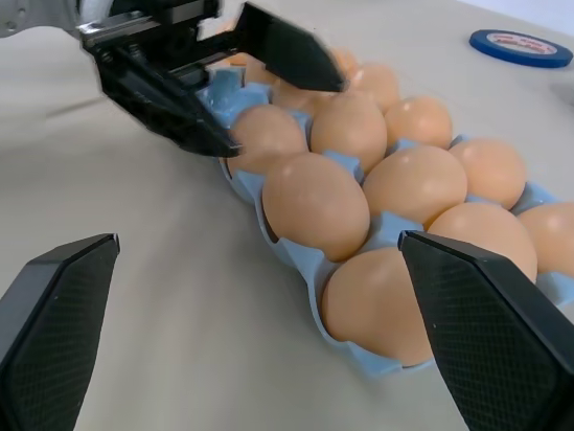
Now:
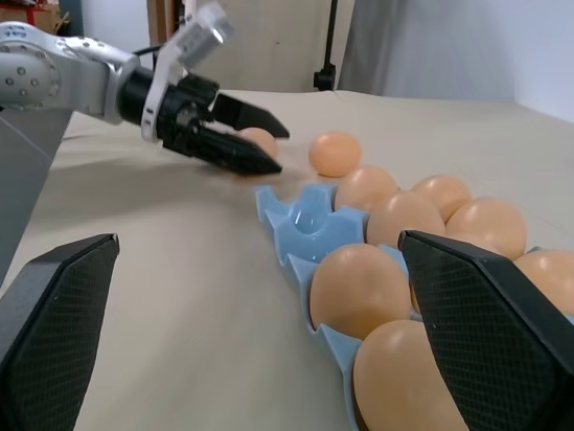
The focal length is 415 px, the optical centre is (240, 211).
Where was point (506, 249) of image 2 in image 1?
[384, 104]
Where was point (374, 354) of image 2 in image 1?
[275, 179]
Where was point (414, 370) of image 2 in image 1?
[303, 184]
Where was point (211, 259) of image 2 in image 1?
[138, 142]
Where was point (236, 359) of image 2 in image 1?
[171, 213]
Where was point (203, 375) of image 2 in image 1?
[144, 227]
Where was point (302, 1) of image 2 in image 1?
out of view
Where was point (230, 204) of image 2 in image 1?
hidden
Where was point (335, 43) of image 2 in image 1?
out of view
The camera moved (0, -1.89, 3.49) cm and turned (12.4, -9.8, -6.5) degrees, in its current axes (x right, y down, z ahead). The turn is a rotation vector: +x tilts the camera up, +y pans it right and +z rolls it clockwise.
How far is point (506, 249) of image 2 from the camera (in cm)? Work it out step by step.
Match in image 1: (384, 104)
Lens distortion: small
Without the rotation = (384, 104) rotated by (-12.4, 9.8, 6.5) degrees = (471, 213)
Parallax in y = 213 − 249 = -36 px
Pixels from centre = 213 − 211 = 2 px
Depth = (focal length × move down − pixels from centre × move ahead) ÷ parallax = (415 × (-1.89) − 2 × 3.49) ÷ (-36) = (-784.35 − 6.98) ÷ (-36) = -791.33 ÷ (-36) = 22.0 cm
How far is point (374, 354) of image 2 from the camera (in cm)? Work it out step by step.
Match in image 1: (275, 179)
Lens distortion: small
Without the rotation = (275, 179) rotated by (-12.4, 9.8, 6.5) degrees = (347, 278)
Parallax in y = 278 − 354 = -76 px
Pixels from centre = 278 − 211 = 67 px
Depth = (focal length × move down − pixels from centre × move ahead) ÷ parallax = (415 × (-1.89) − 67 × 3.49) ÷ (-76) = (-784.35 − 233.83) ÷ (-76) = -1018.18 ÷ (-76) = 13.4 cm
